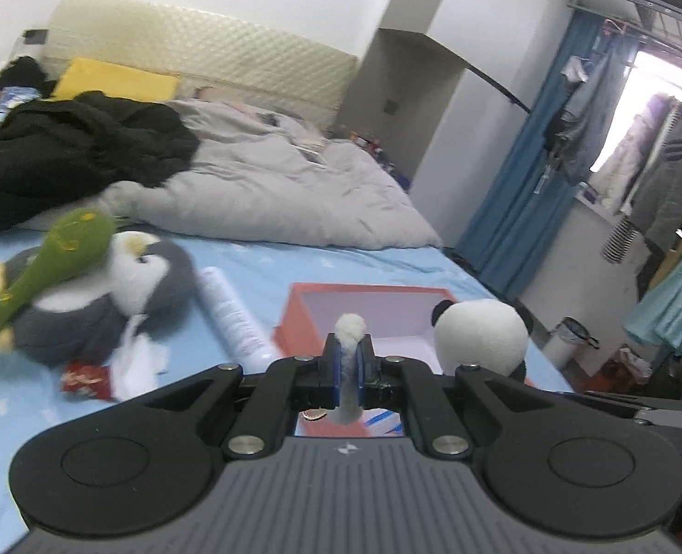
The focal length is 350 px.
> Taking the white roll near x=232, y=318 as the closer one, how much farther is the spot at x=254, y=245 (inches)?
9.5 inches.
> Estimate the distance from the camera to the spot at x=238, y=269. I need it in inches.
24.8 inches.
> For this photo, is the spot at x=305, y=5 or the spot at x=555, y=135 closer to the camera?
The spot at x=555, y=135.
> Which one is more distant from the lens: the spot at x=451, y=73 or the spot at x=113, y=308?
The spot at x=451, y=73.
